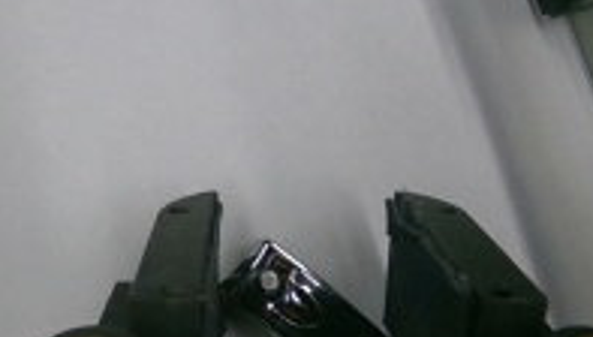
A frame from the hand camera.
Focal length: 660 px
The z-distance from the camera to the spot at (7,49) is 0.12 meters.
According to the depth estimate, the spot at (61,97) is 0.12 meters from the camera.
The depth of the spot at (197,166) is 0.12 meters.
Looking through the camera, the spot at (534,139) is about 0.12 meters away.
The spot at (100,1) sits 0.13 meters from the camera.
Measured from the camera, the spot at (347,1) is 0.13 meters away.
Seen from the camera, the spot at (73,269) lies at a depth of 0.11 meters.
